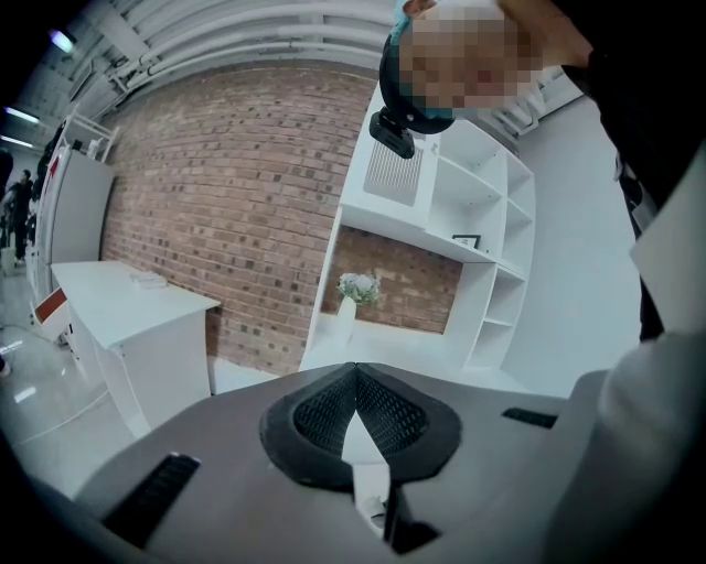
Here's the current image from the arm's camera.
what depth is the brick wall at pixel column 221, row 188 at around 68.8 centimetres
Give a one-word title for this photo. Room
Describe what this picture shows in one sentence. A wide-angle view from a gripper shows a room with a brick wall, white shelving, a white table and a vase of flowers, with a person wearing a head-mounted device leaning in at the top right.
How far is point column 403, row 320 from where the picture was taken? around 88.5 centimetres
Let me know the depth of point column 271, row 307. around 79.4 centimetres
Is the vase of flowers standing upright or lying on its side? The vase is standing upright.
